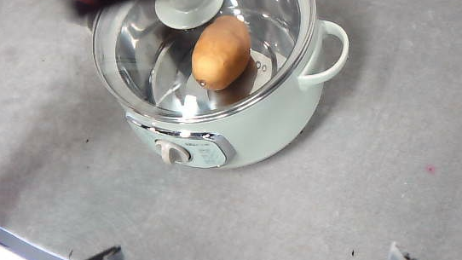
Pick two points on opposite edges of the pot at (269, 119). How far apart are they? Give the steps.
True span ≈ 25.2 cm
Edges: (98, 74), (337, 74)
Span in pixels = 337 - 98 = 239 px
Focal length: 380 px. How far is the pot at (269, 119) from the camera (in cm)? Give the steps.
Distance from the camera = focal length × true span / span in pixels = 380 × 25.2 / 239 = 40.1 cm
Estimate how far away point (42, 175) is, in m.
0.54
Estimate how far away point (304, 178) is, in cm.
47.2
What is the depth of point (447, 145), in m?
0.45
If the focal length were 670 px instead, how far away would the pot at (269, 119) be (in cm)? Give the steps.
Distance from the camera = focal length × true span / span in pixels = 670 × 25.2 / 239 = 70.6 cm
